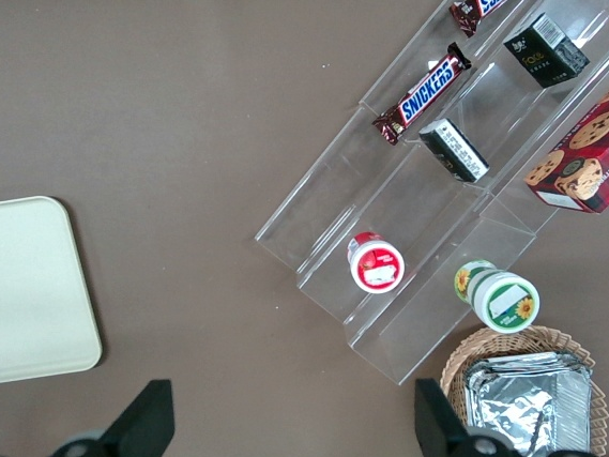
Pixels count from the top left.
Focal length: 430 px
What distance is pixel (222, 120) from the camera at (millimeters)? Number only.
588

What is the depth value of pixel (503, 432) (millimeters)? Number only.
591

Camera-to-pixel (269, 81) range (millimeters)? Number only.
579

